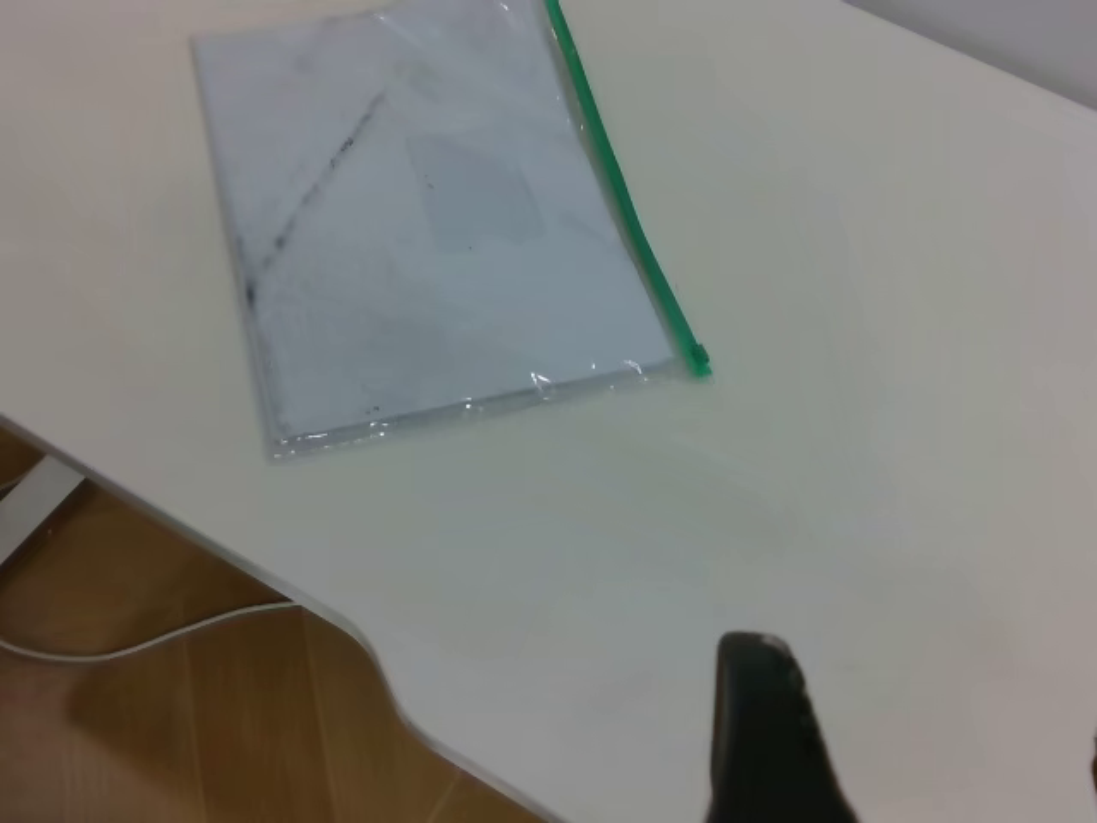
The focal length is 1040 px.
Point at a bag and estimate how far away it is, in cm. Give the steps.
Pixel: (431, 222)
Edges: (232, 249), (598, 174)
Size in the image = √((598 − 232)² + (249 − 174)²) = 374 px
Real size ≈ 22.1 cm
Depth = focal length × real size / size in the image = 1040 × 22.1 / 374 = 61.5 cm
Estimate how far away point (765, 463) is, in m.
0.543
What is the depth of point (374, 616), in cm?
48.2
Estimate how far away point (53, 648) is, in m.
1.249
